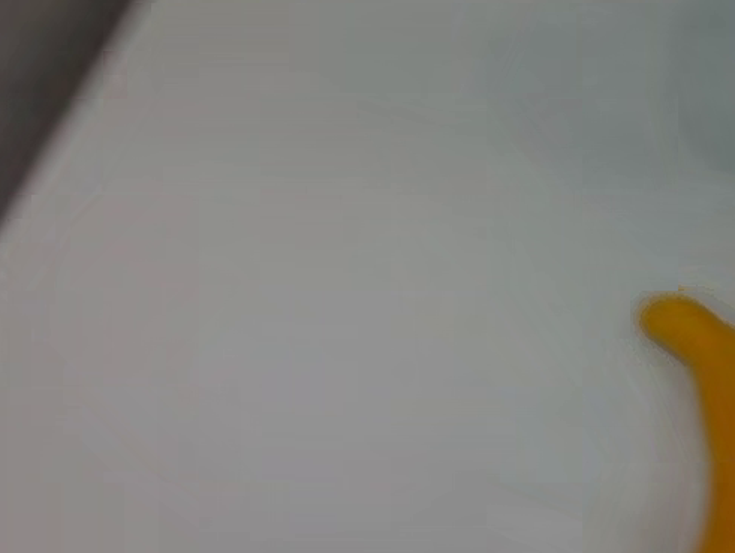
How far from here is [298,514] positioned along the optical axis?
1.012ft

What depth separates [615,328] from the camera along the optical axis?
0.279 metres

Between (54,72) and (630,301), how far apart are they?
0.366 meters

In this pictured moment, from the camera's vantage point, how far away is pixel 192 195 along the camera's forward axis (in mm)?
409

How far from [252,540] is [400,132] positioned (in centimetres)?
16.3

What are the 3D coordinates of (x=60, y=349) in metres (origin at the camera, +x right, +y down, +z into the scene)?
(-0.136, 0.033, 0.410)

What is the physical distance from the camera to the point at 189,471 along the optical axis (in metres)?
0.342

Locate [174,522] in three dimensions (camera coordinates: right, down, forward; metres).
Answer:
(-0.070, 0.089, 0.335)

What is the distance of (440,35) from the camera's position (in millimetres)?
373

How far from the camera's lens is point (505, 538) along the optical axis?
269 millimetres

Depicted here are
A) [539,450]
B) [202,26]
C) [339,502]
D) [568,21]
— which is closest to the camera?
[539,450]

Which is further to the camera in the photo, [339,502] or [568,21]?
[568,21]

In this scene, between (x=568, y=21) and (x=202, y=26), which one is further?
(x=202, y=26)

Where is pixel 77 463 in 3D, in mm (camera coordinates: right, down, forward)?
(-117, 76, 374)

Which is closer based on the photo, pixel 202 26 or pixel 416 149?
pixel 416 149

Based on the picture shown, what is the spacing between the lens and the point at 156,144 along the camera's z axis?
17.26 inches

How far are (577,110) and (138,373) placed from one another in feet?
0.665

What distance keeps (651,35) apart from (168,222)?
217mm

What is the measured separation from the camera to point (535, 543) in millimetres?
264

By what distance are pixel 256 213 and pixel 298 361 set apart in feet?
0.253

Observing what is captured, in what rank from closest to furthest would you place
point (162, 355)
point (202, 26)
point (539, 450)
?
point (539, 450) < point (162, 355) < point (202, 26)

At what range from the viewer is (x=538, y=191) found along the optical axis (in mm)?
316

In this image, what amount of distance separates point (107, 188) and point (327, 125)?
4.93 inches
